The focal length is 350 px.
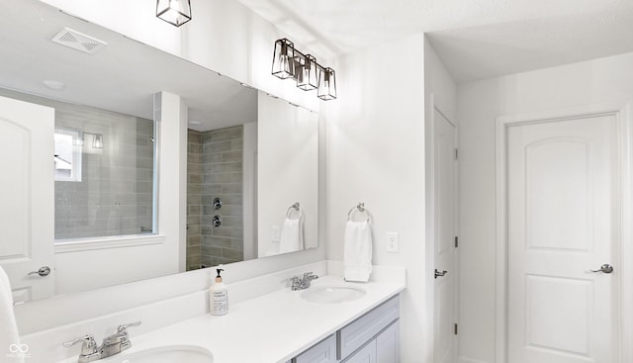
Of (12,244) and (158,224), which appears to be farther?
(158,224)

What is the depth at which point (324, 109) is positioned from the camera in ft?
8.23

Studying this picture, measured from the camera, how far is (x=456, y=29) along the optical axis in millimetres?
2084

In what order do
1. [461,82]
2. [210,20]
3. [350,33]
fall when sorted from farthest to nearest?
[461,82] > [350,33] > [210,20]

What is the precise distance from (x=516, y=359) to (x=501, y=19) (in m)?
2.53

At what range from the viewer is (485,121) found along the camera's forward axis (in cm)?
295

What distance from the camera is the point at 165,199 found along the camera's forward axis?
145cm

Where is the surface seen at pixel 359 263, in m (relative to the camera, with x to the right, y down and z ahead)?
(0.27, 0.52, 2.21)

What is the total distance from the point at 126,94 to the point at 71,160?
1.07 ft

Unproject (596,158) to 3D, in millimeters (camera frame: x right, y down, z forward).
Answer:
(2063, -167, 2582)

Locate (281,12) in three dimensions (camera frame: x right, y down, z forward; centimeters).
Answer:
(-19, -92, 190)

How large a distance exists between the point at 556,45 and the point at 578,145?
811mm

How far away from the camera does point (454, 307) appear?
292 centimetres

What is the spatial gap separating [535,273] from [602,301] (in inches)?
17.1

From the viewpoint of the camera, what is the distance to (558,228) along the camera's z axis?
269 cm

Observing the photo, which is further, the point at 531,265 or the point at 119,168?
the point at 531,265

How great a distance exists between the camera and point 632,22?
1993 millimetres

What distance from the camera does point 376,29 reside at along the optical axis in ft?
6.86

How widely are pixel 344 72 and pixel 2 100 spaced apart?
190 cm

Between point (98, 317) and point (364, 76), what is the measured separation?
77.6 inches

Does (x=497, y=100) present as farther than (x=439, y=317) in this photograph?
Yes

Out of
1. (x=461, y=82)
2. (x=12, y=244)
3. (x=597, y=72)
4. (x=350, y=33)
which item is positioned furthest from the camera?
(x=461, y=82)

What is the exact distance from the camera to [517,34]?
7.05 ft
